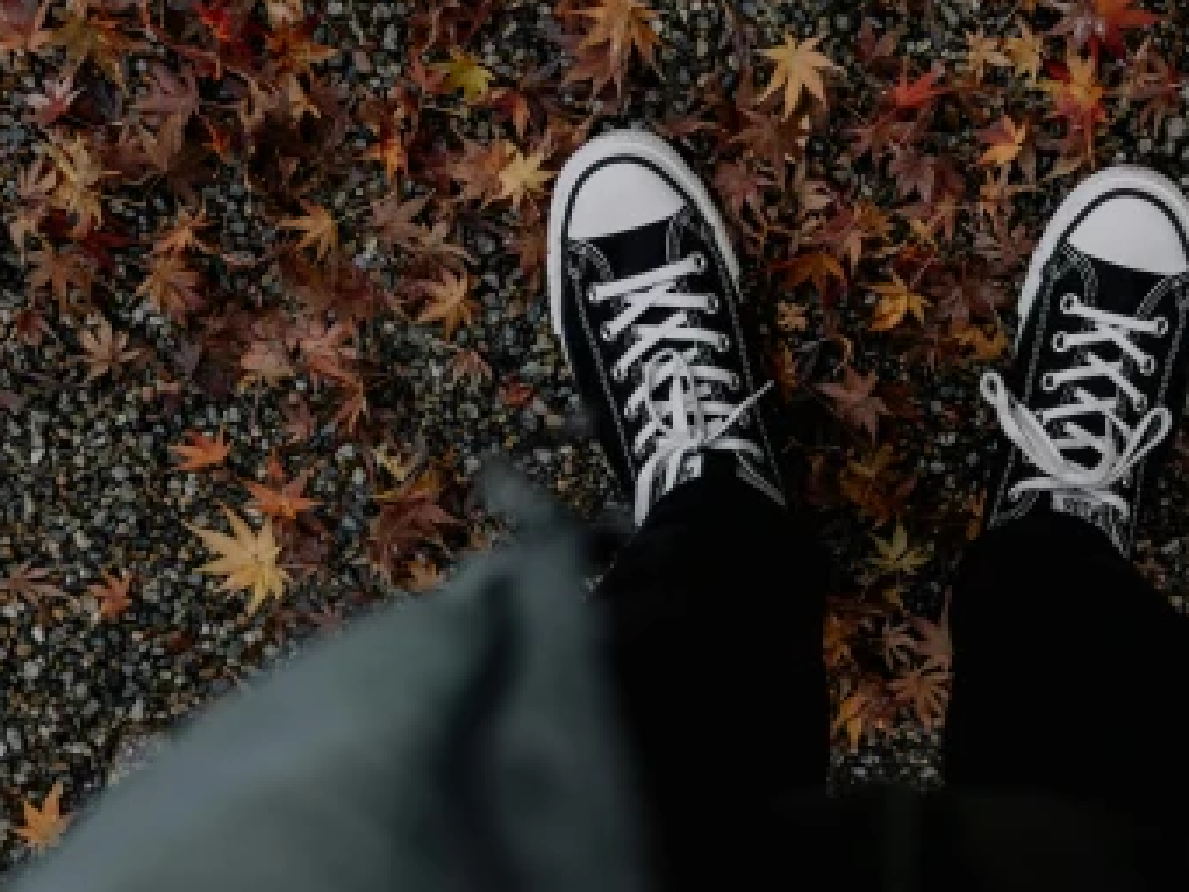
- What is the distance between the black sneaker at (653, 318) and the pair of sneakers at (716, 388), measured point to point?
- That's roughly 5.3 cm.
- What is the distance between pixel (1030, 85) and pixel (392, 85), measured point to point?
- That's roughly 34.5 cm.
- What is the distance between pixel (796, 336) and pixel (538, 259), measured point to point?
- That's roughly 15.1 cm.
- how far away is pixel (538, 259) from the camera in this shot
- About 106.9 cm.
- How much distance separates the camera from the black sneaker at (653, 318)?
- 104.9 cm, roughly.
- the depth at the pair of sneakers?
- The pair of sneakers sits about 106.9 cm away.
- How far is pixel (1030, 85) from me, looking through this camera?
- 102.5 cm from the camera.
